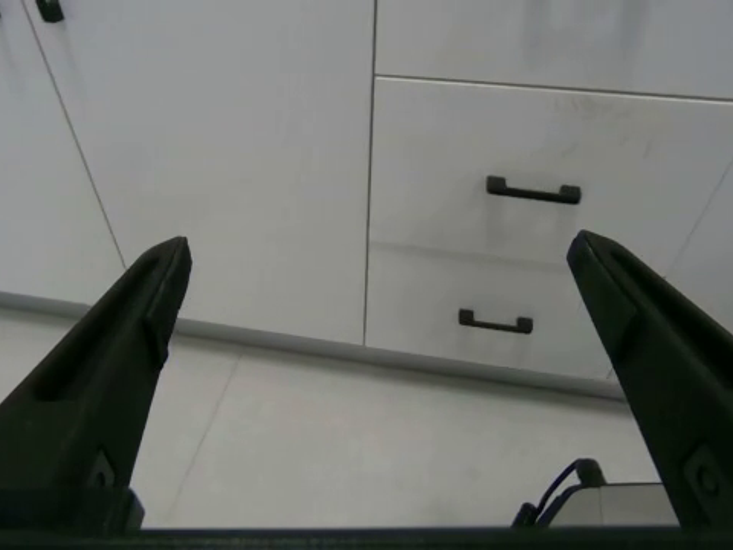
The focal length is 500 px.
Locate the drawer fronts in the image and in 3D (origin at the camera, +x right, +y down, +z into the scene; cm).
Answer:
(532,193), at (18.1, -8.9, 55.3)

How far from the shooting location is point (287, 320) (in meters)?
0.76

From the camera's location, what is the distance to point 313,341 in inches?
33.08

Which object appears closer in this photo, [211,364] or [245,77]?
[245,77]

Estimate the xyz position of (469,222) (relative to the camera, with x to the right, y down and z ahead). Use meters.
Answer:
(0.124, -0.064, 0.611)

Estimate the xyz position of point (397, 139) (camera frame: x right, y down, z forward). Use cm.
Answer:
(3.4, -15.0, 55.7)

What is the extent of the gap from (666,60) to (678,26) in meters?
0.03

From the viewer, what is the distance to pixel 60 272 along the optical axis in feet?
2.57

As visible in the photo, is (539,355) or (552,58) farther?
(539,355)

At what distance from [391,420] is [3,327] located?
74.7 centimetres

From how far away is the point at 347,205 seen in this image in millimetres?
619

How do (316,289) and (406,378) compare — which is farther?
(406,378)

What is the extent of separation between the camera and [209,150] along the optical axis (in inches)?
23.66

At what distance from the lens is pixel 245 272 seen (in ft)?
2.35

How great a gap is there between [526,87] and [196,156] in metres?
0.39

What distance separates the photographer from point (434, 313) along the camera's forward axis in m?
0.71

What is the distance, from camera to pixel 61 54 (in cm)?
55.4

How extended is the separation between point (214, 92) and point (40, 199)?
0.34 meters
